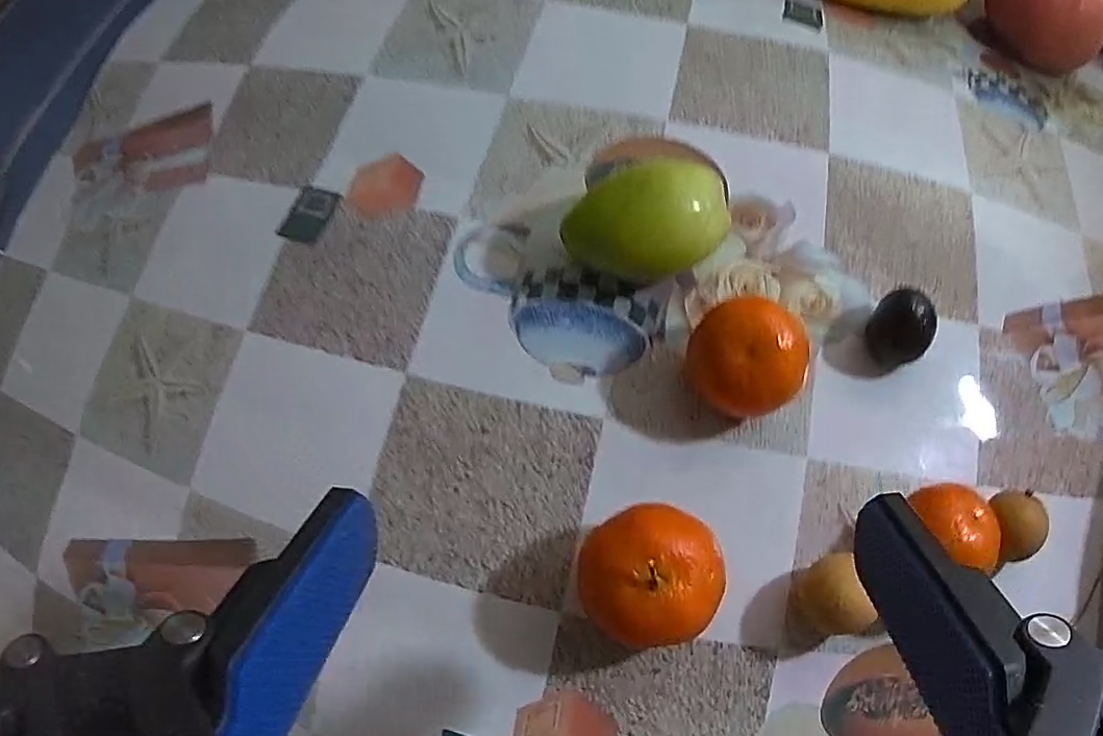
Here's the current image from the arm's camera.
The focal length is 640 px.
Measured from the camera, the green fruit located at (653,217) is 19.6 centimetres away.
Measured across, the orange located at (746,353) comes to 3.6 centimetres.
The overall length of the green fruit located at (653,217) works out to 5.4 centimetres.
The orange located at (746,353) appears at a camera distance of 18.0 centimetres.
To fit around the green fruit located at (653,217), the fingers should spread 3.7 centimetres.
